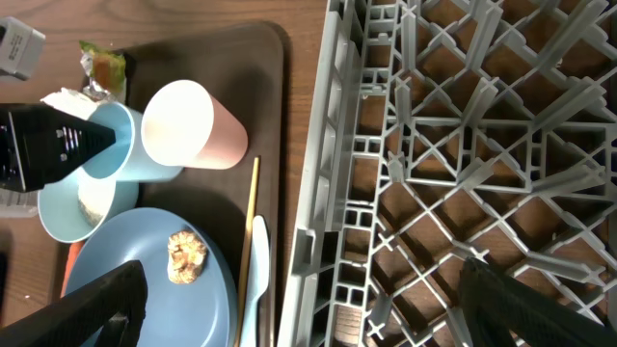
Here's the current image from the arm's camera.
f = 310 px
Question: Starting at the gripper's fingertips, how far do you go along each camera axis (x right, y down, z forward) to get to the pink cup? Answer in m as x, y, z.
Answer: [-0.084, -0.063, 0.166]

